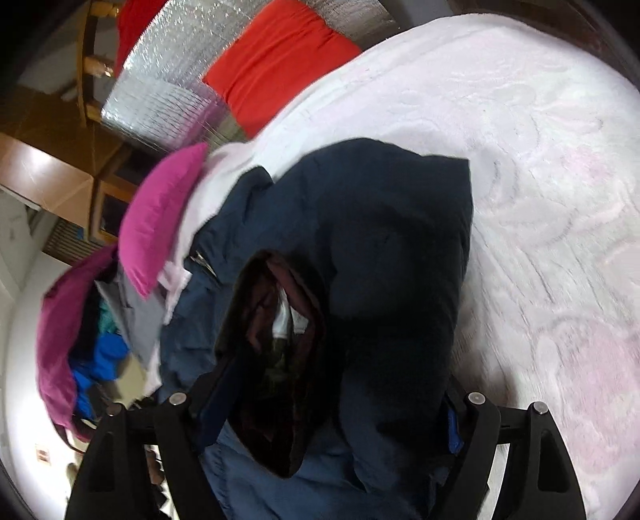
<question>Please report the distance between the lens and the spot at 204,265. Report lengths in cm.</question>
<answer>29.4 cm.</answer>
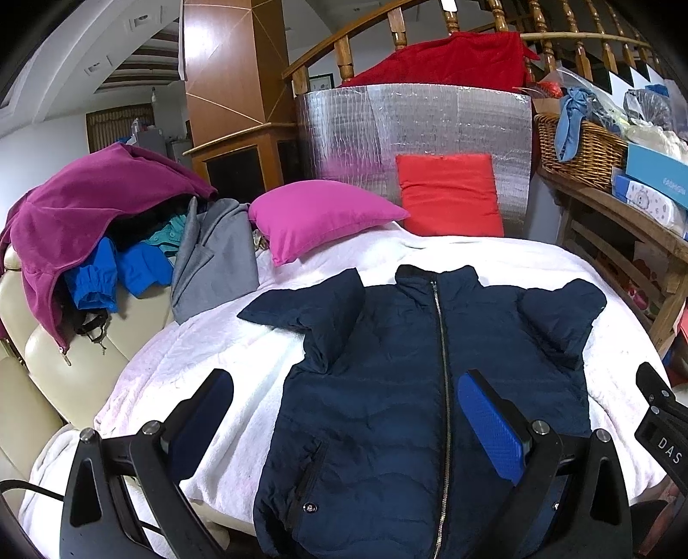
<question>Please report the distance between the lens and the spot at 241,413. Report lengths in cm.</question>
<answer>35.6 cm.</answer>
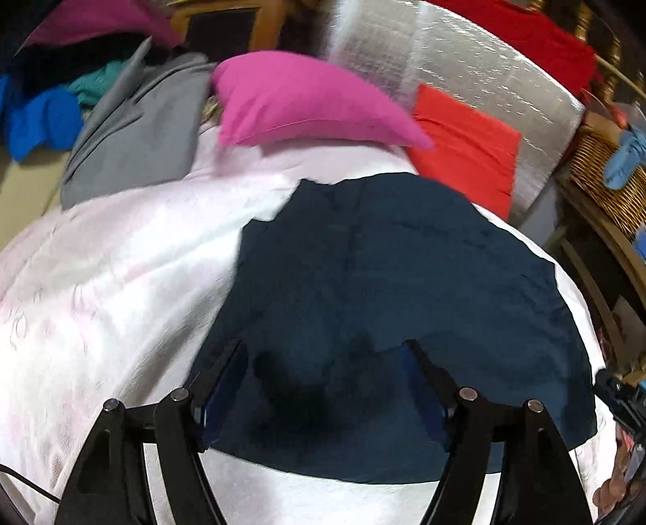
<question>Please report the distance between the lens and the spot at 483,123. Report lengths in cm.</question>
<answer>62.2 cm.</answer>
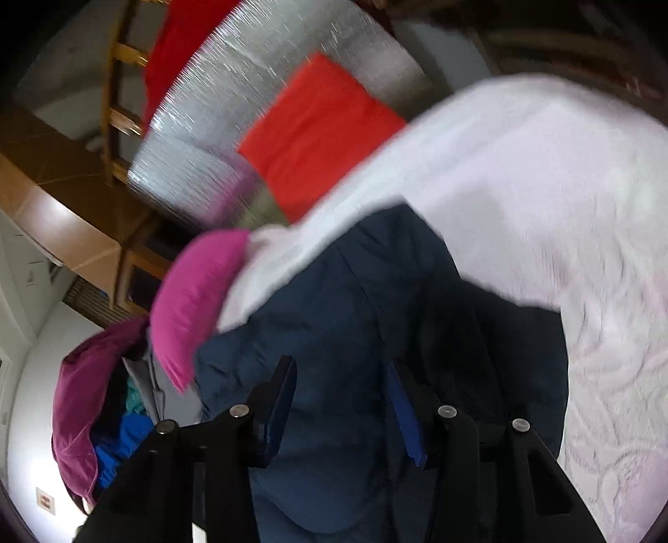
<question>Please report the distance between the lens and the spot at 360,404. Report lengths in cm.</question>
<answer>16.2 cm.</answer>
